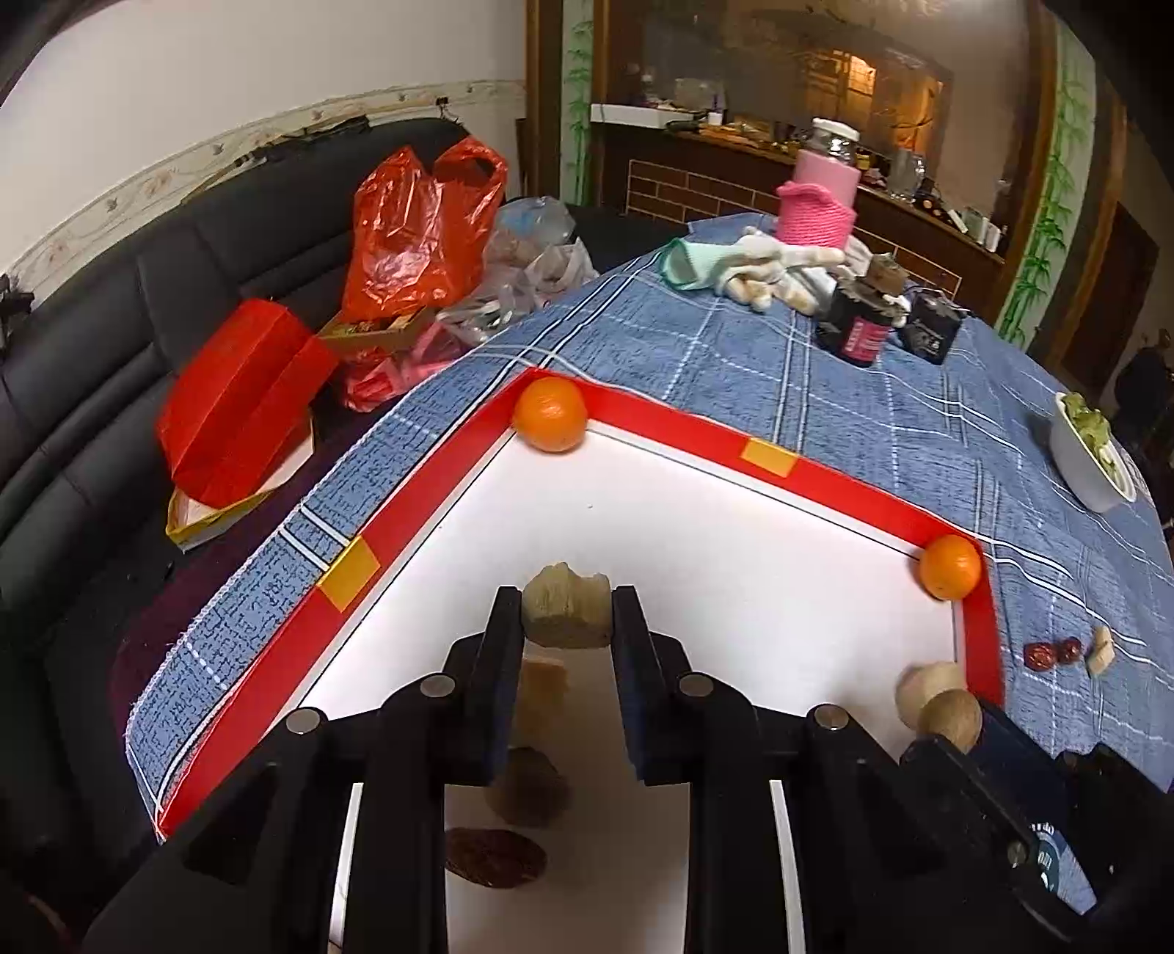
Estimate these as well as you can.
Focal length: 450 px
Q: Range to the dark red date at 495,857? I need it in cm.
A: Looks like 9.1 cm.
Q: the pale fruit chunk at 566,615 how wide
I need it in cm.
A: I'd estimate 2.2 cm.
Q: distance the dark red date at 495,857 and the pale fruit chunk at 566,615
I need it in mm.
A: 75 mm
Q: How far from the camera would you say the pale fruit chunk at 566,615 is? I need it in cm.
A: The depth is 10.5 cm.
